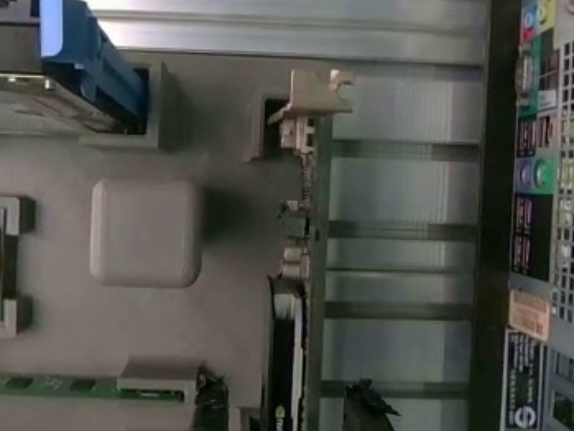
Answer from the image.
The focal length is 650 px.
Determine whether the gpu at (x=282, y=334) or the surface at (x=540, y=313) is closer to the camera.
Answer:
The gpu at (x=282, y=334).
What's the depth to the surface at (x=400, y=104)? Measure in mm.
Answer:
321 millimetres.
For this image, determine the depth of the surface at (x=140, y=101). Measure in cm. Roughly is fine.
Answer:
27 centimetres.
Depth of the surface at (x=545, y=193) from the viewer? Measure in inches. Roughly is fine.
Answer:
11 inches.
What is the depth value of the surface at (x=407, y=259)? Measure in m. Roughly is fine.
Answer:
0.33 metres.
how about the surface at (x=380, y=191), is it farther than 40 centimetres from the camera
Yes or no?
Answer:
No.
